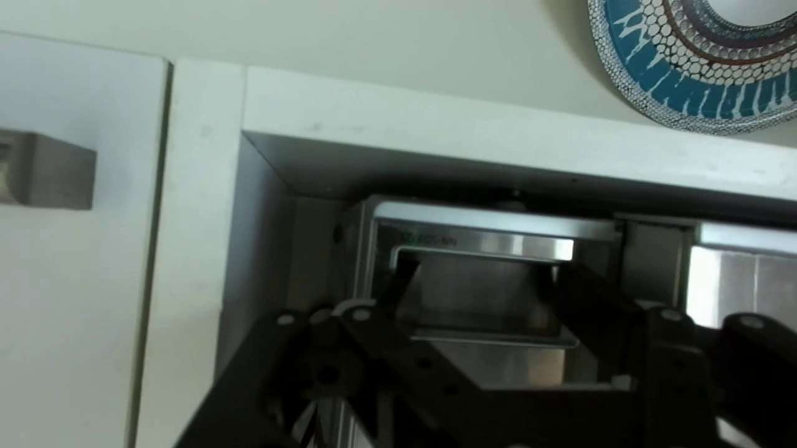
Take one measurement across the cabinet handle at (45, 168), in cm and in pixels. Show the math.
Actual span ≈ 1.6 cm
Opposite edges: (42, 207), (49, 136)
Span in pixels = √((49 - 42)² + (207 - 136)²) = 71 px
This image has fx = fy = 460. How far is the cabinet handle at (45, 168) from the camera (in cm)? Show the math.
Depth = focal length × actual span / span in pixels = 460 × 1.6 / 71 = 10.4 cm
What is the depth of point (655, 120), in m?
0.569
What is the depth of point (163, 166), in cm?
12.8
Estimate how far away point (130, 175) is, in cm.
12.5
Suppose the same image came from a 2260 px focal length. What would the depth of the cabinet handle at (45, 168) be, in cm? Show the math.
Depth = focal length × actual span / span in pixels = 2260 × 1.6 / 71 = 50.9 cm
